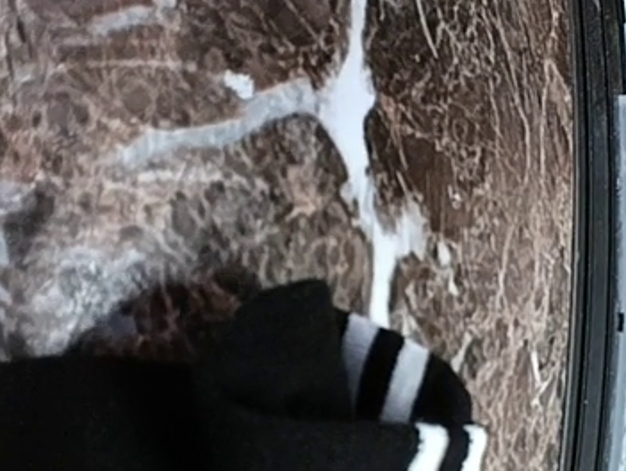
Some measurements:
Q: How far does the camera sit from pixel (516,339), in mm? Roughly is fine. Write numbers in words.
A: one hundred forty-six millimetres
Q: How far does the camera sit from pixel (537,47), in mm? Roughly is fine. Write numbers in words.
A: one hundred seventy-one millimetres
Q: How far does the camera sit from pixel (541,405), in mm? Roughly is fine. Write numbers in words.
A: one hundred fifty-eight millimetres
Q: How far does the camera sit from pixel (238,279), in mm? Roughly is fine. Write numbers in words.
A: eighty-two millimetres
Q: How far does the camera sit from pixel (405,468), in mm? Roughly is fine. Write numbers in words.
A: sixty-eight millimetres
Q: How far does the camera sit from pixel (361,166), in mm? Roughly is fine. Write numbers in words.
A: one hundred four millimetres
